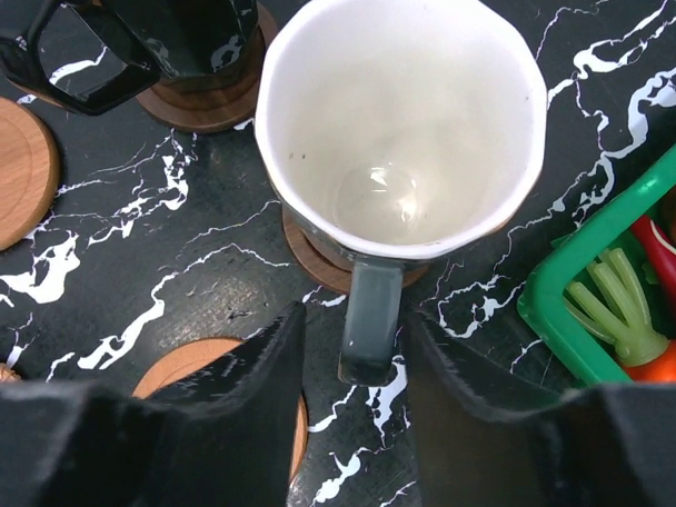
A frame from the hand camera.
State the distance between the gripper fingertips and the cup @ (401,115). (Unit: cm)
7.2 centimetres
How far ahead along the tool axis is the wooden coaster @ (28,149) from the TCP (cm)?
11.3 centimetres
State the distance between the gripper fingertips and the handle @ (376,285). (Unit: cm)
2.6 centimetres
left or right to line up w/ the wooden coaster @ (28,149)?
left
